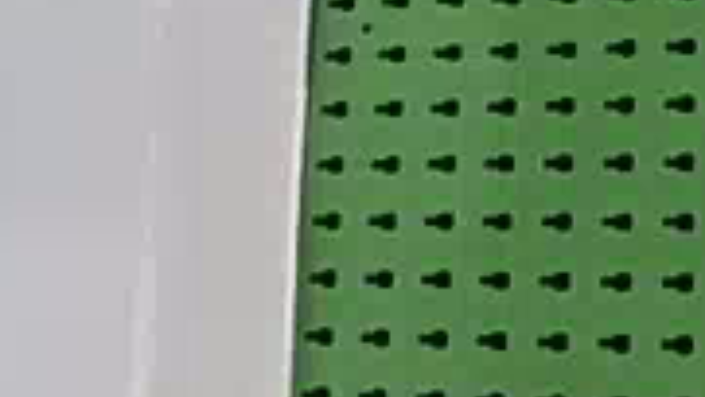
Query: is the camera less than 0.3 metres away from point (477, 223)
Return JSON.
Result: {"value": false}
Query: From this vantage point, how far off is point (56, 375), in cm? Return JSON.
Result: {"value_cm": 45.1}
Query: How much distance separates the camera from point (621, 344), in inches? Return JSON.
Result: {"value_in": 23.1}
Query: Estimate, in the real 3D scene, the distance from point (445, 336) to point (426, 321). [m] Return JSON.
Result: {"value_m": 0.022}
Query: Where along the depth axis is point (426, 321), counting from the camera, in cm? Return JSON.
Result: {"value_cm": 62.1}
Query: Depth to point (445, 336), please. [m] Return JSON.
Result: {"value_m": 0.630}
